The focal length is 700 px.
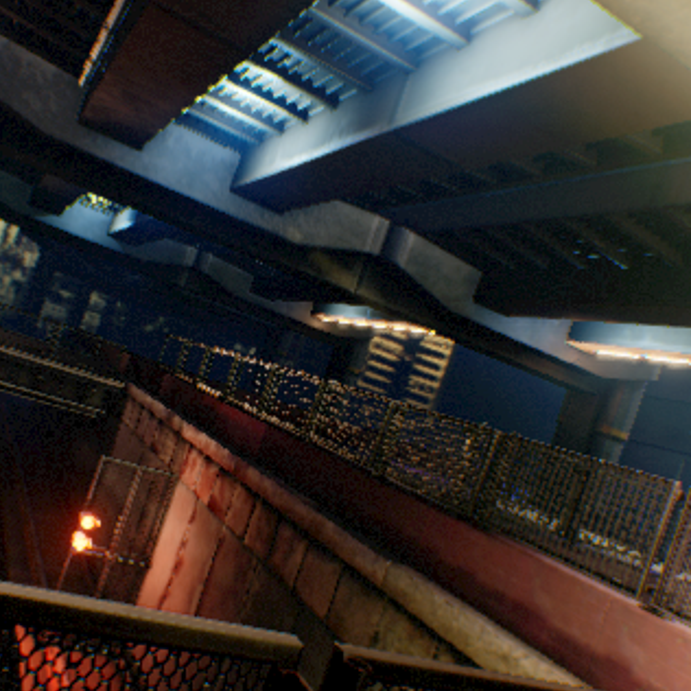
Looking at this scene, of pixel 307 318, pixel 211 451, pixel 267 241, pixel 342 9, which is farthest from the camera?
pixel 307 318

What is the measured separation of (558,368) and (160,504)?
2227cm

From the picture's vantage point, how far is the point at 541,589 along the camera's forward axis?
7.76 m

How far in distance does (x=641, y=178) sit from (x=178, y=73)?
12.3 metres

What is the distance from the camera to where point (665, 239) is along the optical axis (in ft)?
70.3

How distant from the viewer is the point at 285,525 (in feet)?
40.7

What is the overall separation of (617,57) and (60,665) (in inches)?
649

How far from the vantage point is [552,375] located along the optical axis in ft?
112

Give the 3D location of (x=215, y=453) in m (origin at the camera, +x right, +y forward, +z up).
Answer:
(-3.08, 15.85, -2.55)

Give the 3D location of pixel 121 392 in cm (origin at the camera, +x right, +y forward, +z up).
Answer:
(-892, 2659, -190)

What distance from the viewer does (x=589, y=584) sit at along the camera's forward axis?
733 centimetres

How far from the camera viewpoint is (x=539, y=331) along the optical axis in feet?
104

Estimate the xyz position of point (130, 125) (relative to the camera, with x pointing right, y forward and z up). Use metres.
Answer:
(-6.53, 20.62, 6.51)

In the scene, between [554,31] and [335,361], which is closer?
[554,31]

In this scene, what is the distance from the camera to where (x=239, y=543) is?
1377cm

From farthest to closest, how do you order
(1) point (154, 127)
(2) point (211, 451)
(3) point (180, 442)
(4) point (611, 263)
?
(4) point (611, 263) → (1) point (154, 127) → (3) point (180, 442) → (2) point (211, 451)

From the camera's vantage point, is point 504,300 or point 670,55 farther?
point 504,300

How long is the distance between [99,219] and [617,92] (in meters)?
41.6

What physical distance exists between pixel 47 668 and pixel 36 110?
16.2m

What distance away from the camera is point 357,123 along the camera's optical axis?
16875 millimetres

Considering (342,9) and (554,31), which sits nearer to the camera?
(554,31)

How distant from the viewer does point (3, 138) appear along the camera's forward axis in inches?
867

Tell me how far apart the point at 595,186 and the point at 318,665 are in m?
16.0
